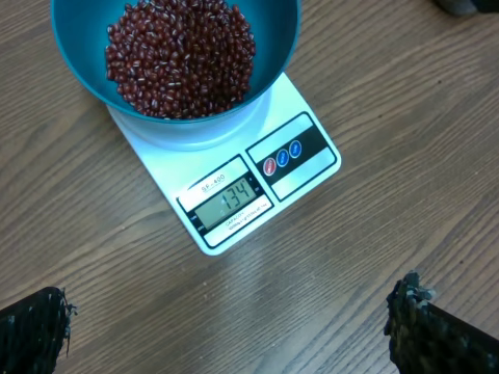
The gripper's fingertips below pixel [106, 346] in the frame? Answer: no
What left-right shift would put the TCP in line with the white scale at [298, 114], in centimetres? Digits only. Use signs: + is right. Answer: +6.0
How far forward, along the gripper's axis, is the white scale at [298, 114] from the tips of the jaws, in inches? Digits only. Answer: 9.1
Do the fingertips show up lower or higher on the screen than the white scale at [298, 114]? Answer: lower
